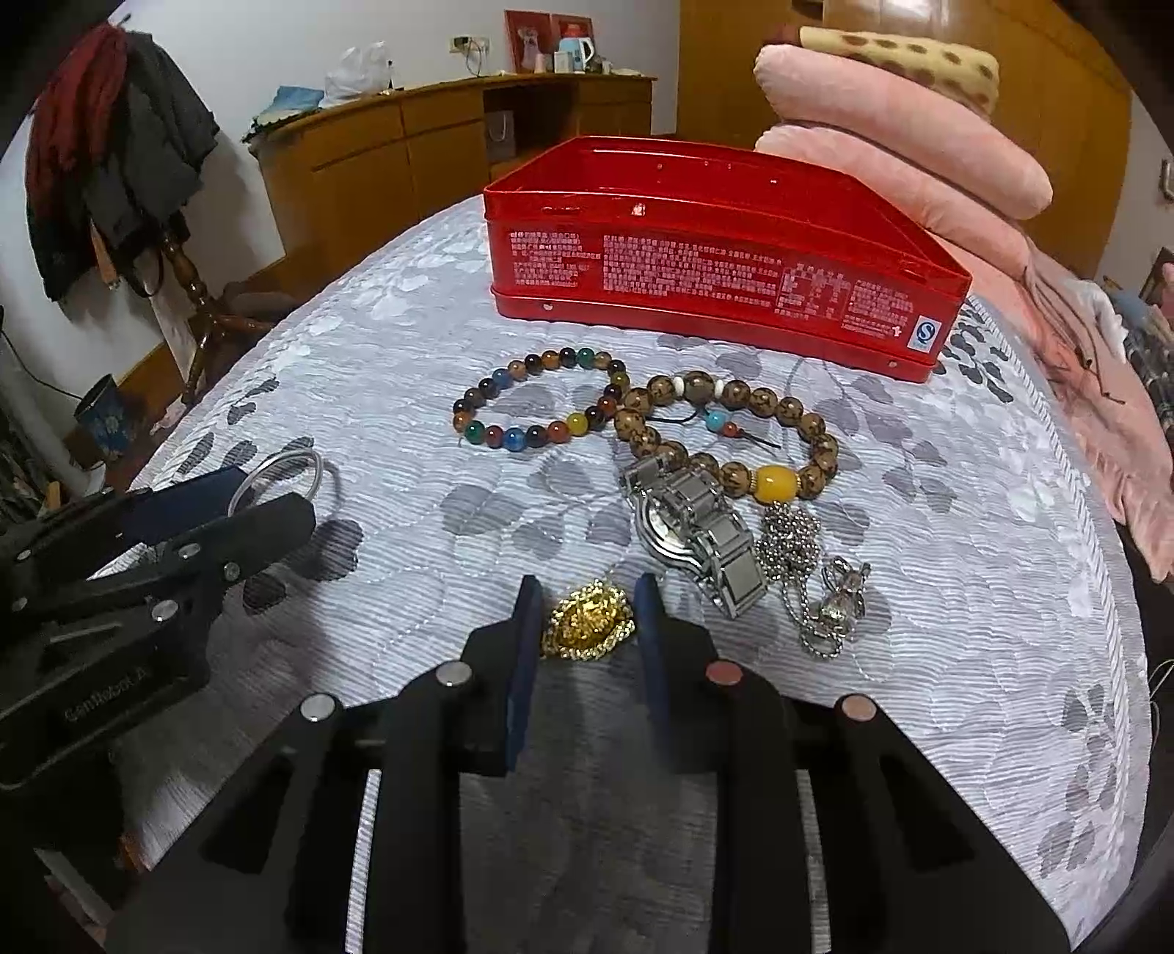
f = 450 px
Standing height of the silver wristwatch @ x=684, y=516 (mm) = 19
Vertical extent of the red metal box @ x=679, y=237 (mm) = 67
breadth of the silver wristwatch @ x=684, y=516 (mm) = 26
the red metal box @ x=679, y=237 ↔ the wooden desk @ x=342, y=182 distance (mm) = 1490
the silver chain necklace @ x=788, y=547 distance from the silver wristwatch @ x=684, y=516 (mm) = 36
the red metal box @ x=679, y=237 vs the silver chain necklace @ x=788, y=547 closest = silver chain necklace
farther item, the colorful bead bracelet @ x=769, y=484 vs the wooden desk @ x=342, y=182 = wooden desk
